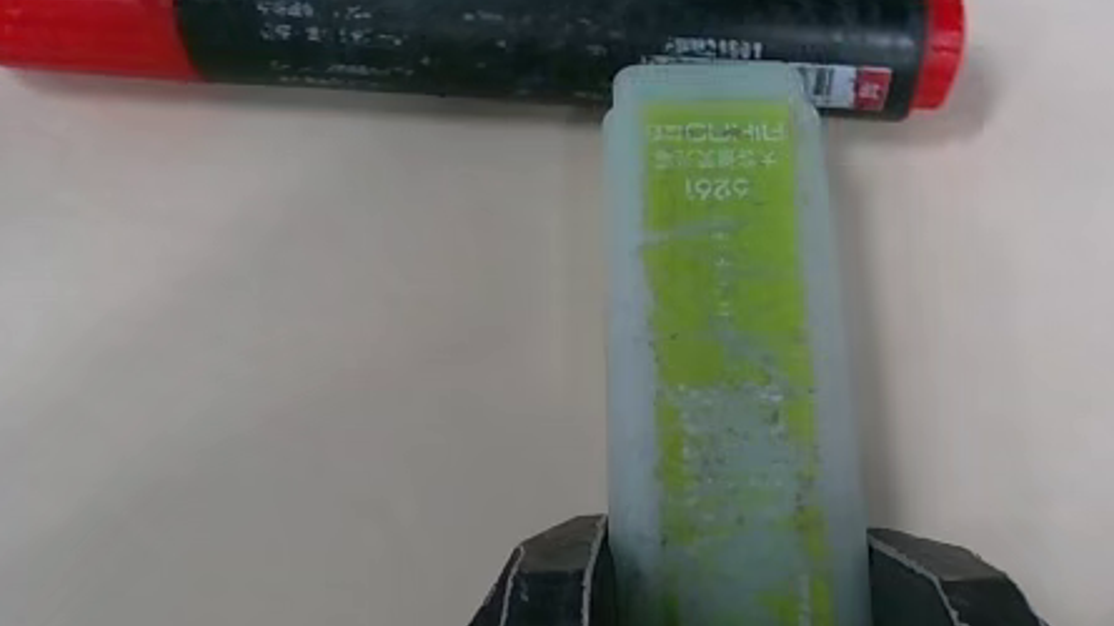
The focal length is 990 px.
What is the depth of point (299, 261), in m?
0.118
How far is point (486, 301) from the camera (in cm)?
11.6
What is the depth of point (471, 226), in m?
0.120
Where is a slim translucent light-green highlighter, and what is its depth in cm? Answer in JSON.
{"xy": [742, 474], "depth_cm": 8.9}
